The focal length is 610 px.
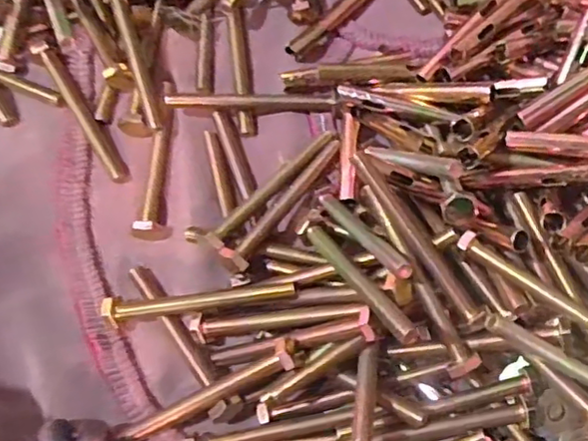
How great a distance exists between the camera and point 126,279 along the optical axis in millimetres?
370

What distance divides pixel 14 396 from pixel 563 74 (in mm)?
344

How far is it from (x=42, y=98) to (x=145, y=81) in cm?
6.8

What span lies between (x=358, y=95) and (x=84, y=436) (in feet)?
0.778

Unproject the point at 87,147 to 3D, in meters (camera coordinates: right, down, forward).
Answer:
(-0.119, -0.042, 0.405)

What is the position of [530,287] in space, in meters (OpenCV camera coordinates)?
(0.117, 0.033, 0.284)

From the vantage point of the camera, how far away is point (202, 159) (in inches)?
15.47

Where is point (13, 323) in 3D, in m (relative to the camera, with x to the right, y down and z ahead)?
(-0.148, 0.058, 0.367)

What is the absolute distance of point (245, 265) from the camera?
13.15 inches

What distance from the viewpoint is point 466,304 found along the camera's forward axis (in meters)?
0.296

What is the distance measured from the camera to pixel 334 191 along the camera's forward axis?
1.206 feet

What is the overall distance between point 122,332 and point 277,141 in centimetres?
14.8

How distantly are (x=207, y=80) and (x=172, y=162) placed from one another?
6.0 cm

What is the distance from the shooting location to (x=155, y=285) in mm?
367

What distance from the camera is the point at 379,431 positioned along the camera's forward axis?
0.291 meters

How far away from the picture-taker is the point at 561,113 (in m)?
0.327

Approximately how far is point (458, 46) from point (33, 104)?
0.264 metres

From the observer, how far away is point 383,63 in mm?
381

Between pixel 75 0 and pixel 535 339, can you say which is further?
pixel 75 0
